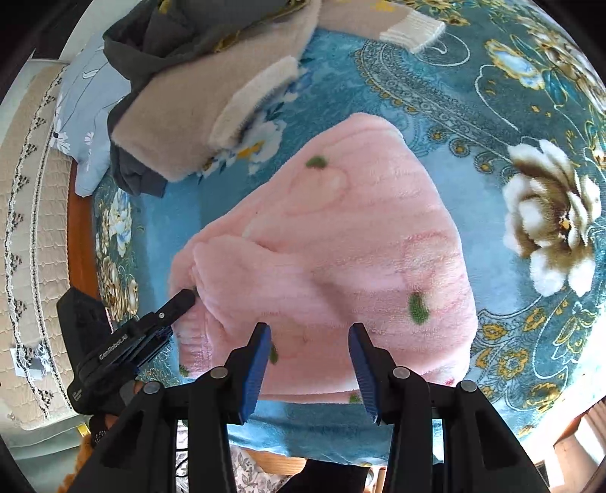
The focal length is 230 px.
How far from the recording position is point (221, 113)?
24.9 cm

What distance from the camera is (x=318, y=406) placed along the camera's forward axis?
0.872 feet

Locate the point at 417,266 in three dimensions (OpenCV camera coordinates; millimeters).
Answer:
(56, 0, 110)

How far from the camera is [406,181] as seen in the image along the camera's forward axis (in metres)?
0.118

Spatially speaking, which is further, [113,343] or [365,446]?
[365,446]

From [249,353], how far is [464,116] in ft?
0.907

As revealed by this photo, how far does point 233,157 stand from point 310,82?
152mm

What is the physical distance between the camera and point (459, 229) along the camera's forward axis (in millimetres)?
180

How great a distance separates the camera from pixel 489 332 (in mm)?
171

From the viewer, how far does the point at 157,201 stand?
1.297 ft

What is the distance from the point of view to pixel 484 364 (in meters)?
0.173

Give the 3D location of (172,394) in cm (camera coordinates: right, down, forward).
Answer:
(-5.0, 4.7, 6.6)

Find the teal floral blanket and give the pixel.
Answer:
(511, 95)

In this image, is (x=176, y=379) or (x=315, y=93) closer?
(x=315, y=93)

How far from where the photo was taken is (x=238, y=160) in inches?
11.56

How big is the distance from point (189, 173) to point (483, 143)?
402mm

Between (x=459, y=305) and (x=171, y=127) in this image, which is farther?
(x=171, y=127)

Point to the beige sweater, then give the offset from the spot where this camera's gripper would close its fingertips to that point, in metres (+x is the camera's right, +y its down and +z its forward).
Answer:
[182,129], offset (-0.182, -0.235, 0.130)
